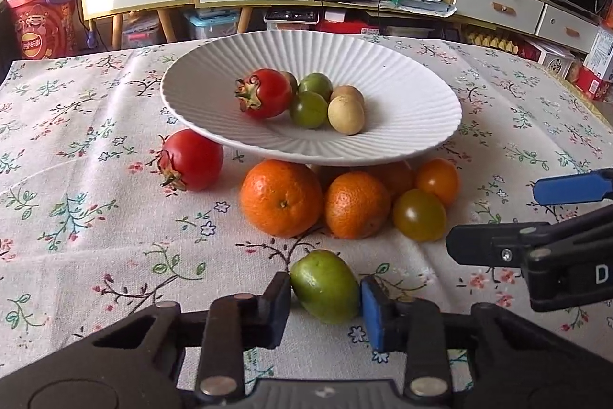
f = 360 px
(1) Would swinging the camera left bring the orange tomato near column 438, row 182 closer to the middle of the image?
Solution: no
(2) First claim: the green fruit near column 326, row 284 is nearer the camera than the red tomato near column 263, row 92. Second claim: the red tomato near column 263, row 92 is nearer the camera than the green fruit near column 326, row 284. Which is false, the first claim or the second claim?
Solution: the second claim
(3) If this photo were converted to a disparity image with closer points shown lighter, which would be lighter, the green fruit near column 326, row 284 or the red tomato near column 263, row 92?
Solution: the green fruit
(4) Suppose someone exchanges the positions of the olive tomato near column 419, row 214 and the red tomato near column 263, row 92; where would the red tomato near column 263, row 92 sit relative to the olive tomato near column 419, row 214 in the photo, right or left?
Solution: right
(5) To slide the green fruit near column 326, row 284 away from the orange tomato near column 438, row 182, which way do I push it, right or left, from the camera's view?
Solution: left
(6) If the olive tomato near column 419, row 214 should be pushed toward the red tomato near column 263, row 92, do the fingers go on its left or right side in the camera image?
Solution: right
